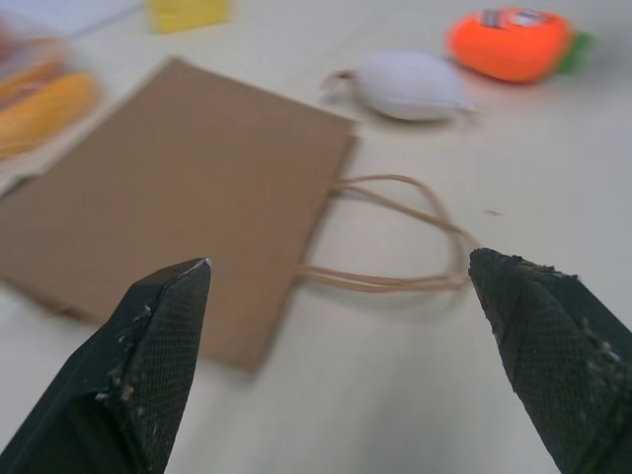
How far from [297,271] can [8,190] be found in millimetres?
154

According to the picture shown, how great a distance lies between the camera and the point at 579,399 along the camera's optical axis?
63 mm

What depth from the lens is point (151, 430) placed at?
65mm

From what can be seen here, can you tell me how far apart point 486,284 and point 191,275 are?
71mm

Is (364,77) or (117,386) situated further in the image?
(364,77)

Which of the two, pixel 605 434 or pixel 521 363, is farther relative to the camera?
pixel 521 363

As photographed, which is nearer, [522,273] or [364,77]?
[522,273]

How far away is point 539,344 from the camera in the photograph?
74 millimetres

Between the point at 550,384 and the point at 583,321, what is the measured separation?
1.5cm

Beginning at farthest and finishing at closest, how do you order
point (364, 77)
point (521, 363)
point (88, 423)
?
point (364, 77) > point (521, 363) > point (88, 423)

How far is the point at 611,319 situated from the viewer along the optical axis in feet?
0.212

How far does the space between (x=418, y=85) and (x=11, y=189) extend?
0.925ft

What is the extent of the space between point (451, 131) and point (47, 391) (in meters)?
0.322

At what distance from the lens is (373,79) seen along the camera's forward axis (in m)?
0.316

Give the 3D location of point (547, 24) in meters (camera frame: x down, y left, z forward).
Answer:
(-0.182, -0.196, 0.328)

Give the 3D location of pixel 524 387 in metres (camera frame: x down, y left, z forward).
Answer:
(0.031, -0.043, 0.079)

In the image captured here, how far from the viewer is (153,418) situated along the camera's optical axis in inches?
2.60

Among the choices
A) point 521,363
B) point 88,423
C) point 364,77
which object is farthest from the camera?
point 364,77

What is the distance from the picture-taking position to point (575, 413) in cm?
6.4

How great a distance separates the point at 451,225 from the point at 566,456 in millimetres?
191

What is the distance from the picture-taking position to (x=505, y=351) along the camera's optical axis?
87 mm

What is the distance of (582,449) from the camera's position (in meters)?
0.063

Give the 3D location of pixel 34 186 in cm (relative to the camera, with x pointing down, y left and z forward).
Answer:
(-2.7, 14.9, 20.2)
